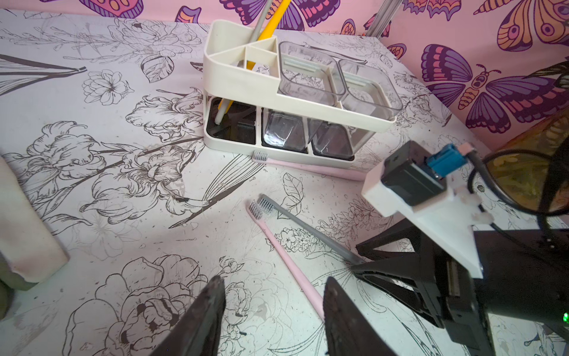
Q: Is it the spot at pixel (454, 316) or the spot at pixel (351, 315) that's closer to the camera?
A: spot at pixel (351, 315)
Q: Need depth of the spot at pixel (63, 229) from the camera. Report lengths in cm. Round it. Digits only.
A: 18
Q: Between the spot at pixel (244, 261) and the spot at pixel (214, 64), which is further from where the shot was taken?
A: spot at pixel (244, 261)
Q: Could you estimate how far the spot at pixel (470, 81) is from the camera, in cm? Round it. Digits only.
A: 53
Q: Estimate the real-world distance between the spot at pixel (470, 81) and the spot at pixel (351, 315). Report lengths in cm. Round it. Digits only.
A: 73
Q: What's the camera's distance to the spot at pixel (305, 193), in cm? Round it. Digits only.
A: 27
